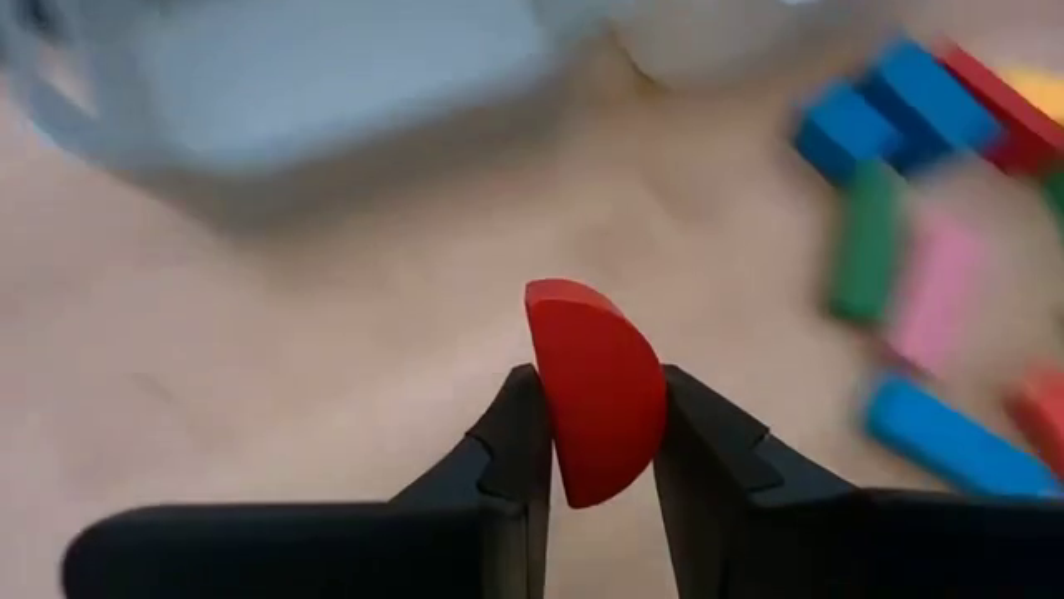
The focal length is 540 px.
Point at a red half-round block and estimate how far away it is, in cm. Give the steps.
Location: (596, 360)
Endpoints: (547, 397), (662, 371)
Size in the image = √((662 - 547)² + (397 - 371)²) = 118 px
Real size ≈ 2.0 cm
Depth = focal length · real size / size in the image = 540 · 2.0 / 118 = 9.2 cm
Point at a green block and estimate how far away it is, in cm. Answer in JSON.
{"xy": [870, 248], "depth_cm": 23.9}
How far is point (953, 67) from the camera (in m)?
0.26
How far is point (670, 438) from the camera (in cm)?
7.7
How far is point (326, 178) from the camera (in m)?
0.22
